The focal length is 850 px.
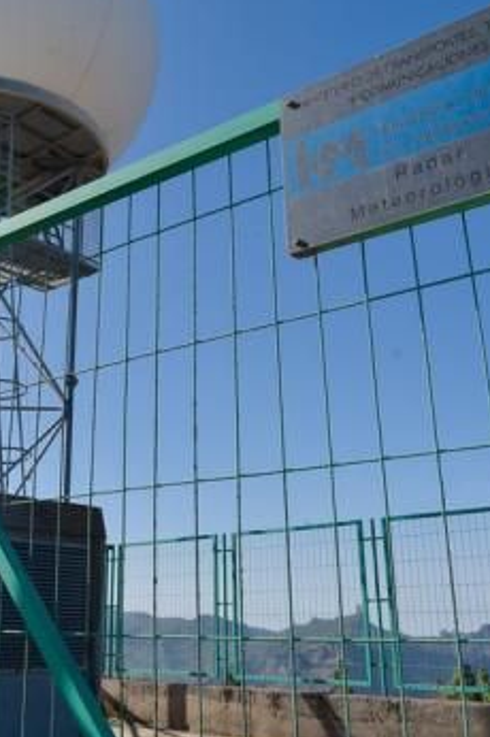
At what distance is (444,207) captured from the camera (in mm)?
1505

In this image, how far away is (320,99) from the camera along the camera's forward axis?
1733mm

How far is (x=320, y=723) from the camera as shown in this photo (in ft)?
31.6

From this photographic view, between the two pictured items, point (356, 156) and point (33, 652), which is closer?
point (356, 156)

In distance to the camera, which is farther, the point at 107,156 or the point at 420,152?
the point at 107,156

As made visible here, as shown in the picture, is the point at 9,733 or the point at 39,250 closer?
the point at 9,733

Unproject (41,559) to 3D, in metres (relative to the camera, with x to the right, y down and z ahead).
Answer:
(-1.40, 1.29, 5.81)

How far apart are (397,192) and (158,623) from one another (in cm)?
112

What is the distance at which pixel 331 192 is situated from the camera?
1669mm

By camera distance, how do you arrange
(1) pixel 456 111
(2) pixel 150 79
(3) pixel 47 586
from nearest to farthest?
(1) pixel 456 111
(3) pixel 47 586
(2) pixel 150 79

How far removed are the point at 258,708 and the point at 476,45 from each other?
9382 mm

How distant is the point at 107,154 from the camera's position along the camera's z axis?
36.2 ft

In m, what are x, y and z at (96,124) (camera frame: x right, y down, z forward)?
(-1.92, -3.17, 10.66)

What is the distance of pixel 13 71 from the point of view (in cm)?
964

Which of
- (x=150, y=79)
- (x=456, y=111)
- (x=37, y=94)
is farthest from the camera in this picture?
(x=150, y=79)

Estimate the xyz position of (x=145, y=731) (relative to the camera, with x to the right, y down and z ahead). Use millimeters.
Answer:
(-1228, 4374, 10576)

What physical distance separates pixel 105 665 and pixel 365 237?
7.83 ft

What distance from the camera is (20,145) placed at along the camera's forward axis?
10543 millimetres

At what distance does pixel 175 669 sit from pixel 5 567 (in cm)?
56

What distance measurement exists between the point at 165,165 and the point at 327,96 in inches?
18.9

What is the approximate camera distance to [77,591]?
21.1ft

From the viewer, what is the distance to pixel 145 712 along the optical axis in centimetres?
1087

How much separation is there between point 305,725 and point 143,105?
319 inches
